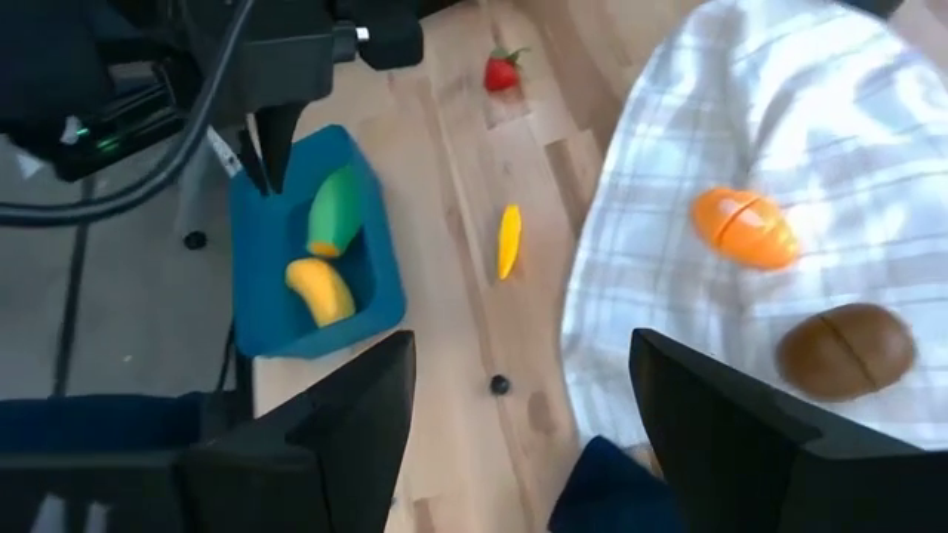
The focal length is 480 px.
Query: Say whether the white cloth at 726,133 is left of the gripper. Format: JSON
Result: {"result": false}
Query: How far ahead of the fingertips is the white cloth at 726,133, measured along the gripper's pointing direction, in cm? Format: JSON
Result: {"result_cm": 29.4}
